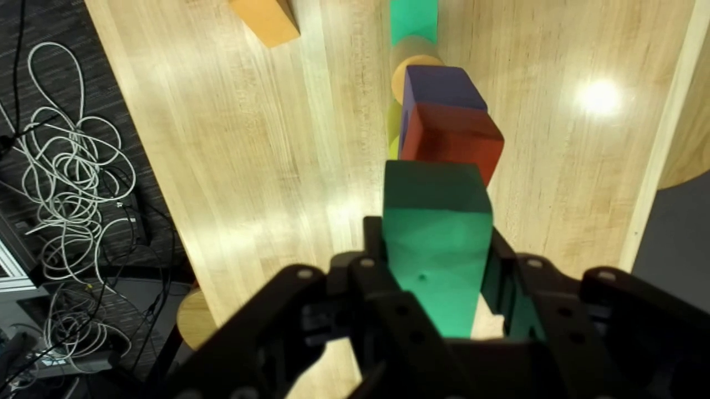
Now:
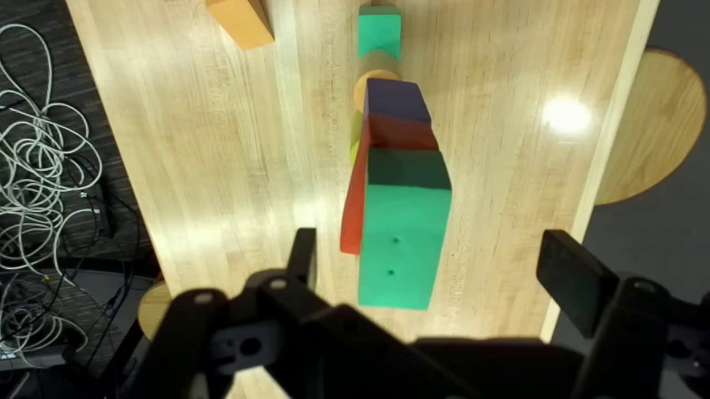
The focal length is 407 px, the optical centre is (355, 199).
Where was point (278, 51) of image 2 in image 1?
[305, 46]
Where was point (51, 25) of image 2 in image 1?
[81, 41]
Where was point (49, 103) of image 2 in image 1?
[82, 117]
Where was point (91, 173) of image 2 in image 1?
[126, 183]
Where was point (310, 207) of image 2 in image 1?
[345, 208]
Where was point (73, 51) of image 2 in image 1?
[102, 65]
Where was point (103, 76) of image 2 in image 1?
[129, 85]
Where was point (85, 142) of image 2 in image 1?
[118, 153]
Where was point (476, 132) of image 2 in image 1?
[520, 119]
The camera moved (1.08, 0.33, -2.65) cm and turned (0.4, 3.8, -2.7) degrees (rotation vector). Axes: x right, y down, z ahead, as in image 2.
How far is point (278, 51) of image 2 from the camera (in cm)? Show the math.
In image 1: (305, 46)
Lens distortion: small
With the camera's turn undone = (305, 46) rotated by (-0.4, -3.8, 2.7) degrees = (285, 45)
Disparity in x = 285 - 278 = 7 px, too small to triangulate
Depth ≈ 43.7 cm
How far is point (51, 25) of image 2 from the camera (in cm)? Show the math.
In image 1: (81, 41)
Lens distortion: small
With the camera's turn undone = (81, 41) rotated by (-0.4, -3.8, 2.7) degrees = (49, 23)
Disparity in x = 49 - 51 = -2 px, too small to triangulate
Depth ≈ 127.9 cm
